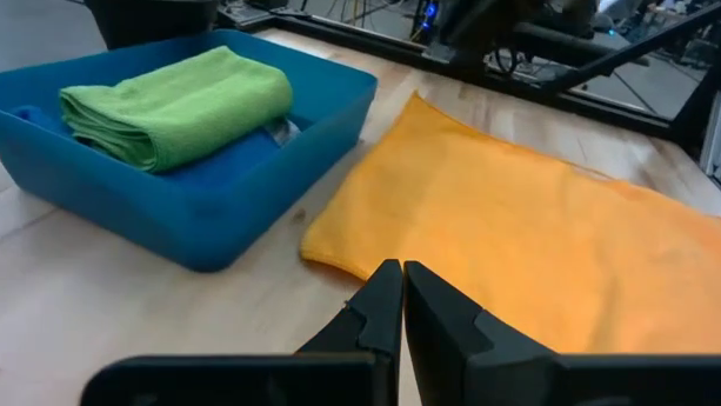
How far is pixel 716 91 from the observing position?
561 mm

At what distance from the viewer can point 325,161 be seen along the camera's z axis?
325mm

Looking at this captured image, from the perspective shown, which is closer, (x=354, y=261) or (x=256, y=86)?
(x=354, y=261)

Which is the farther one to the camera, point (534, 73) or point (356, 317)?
point (534, 73)

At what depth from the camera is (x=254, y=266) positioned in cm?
23.9

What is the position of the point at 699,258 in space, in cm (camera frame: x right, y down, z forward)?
(30.7, 5.0, 33.4)

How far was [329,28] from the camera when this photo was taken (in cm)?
71.9

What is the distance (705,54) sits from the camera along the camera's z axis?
1.864 ft

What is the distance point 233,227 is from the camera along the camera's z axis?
0.22m

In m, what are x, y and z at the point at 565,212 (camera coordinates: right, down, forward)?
(0.195, 0.009, 0.356)

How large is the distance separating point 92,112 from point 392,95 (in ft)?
1.25

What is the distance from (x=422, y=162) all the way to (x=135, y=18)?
11.69 inches

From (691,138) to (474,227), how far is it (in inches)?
20.83

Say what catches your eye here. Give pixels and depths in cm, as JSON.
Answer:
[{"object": "orange towel", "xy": [519, 240], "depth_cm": 30.9}]

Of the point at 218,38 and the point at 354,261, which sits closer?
the point at 354,261

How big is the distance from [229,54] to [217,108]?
9.6 centimetres

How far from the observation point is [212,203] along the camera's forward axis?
0.644 ft

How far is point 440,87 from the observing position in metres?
0.62
